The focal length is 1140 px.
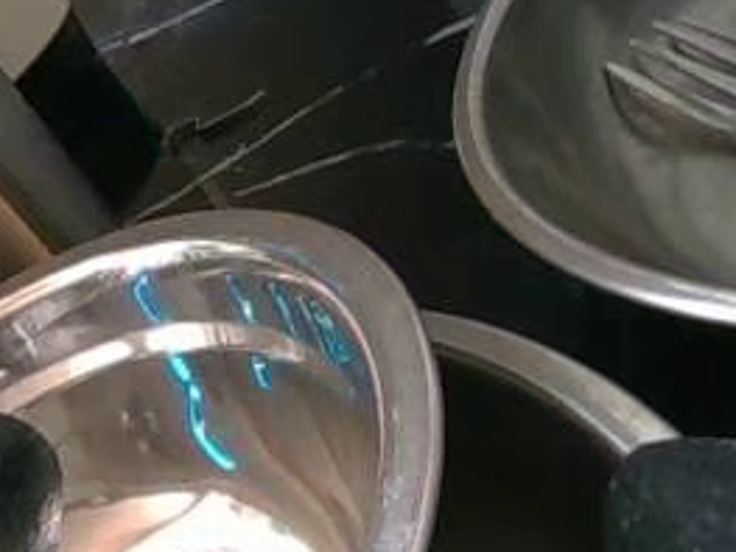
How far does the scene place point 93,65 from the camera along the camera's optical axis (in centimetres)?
40.9

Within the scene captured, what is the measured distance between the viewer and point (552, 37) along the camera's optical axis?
0.714 ft

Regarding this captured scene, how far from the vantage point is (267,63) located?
0.36 m

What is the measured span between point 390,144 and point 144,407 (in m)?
0.12

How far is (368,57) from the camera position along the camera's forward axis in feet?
1.07

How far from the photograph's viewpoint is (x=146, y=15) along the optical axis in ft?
1.51

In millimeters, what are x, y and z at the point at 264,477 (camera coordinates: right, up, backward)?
(-15, -30, -165)

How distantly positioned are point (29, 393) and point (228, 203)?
0.388ft

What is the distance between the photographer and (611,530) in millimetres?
96

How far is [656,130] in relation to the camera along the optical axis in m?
0.21

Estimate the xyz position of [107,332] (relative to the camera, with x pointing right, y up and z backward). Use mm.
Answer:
(-43, -9, -182)

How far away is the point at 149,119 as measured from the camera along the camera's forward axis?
37.2 centimetres

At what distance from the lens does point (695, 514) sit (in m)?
0.09

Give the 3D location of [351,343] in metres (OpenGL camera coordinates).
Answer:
(-0.002, -0.008, -0.137)
